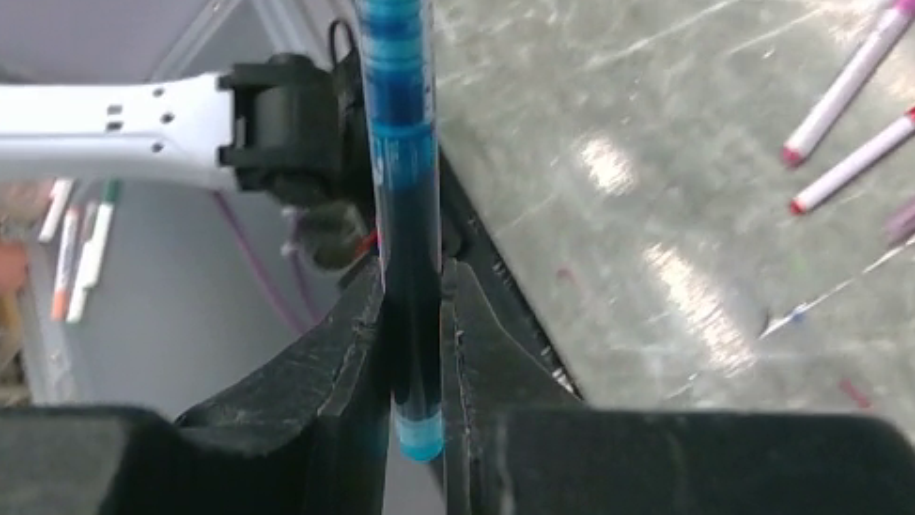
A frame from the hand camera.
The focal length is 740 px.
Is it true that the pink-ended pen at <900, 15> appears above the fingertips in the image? Yes.
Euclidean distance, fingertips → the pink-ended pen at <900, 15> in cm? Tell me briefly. Around 34.4 centimetres, I'd say.
